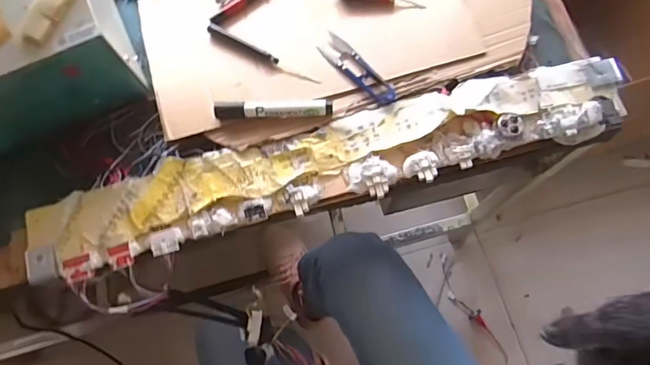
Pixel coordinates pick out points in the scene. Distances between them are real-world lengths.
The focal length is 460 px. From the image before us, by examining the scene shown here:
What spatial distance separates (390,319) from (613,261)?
1.122 meters

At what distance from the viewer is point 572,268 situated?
4.300 ft

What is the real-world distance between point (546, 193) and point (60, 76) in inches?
53.99

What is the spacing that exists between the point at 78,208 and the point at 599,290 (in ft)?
4.414

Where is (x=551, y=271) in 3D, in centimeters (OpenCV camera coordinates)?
(64.1, 25.1, 130.1)

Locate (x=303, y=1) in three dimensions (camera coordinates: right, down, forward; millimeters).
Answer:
(-27, -228, 577)

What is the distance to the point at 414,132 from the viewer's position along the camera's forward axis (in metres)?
0.507

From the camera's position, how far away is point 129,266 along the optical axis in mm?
491

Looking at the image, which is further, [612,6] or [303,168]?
[612,6]

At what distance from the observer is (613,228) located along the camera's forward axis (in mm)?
1412

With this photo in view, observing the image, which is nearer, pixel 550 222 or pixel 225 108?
pixel 225 108

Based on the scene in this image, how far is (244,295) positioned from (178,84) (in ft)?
2.454

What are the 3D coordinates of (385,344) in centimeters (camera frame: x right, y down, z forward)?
(7.4, 19.8, 56.3)

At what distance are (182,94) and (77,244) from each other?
203mm

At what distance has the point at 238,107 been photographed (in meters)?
0.514

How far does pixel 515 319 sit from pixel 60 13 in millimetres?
1204

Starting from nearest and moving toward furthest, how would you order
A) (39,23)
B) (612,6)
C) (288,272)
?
(39,23)
(288,272)
(612,6)

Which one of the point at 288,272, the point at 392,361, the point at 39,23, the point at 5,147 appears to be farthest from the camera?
the point at 288,272

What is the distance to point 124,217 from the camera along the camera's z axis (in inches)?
19.73

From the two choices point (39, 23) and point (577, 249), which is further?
point (577, 249)

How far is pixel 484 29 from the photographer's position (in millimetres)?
549

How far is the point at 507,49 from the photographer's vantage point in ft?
1.792

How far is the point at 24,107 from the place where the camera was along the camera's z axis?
486mm
